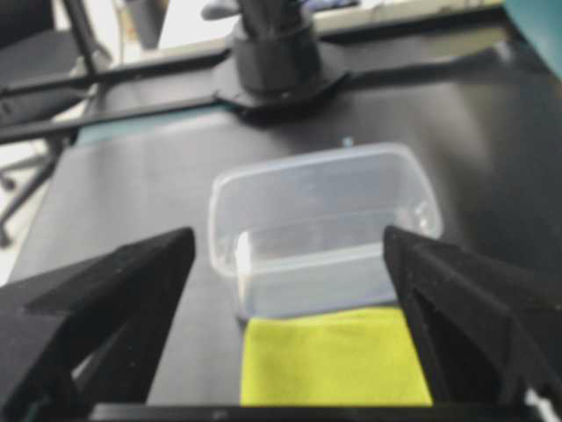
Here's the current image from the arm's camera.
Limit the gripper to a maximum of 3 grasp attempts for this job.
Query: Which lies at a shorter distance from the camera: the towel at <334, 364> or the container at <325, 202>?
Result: The towel
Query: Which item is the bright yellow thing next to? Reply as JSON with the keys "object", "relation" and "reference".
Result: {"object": "yellow cloth", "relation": "next to", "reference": "clear plastic container"}
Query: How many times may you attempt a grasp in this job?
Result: 3 attempts
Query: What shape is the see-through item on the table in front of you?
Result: It is a rectangular box shape with rounded corners.
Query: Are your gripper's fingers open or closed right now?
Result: open
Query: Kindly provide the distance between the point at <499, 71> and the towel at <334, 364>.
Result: ~17.3 in
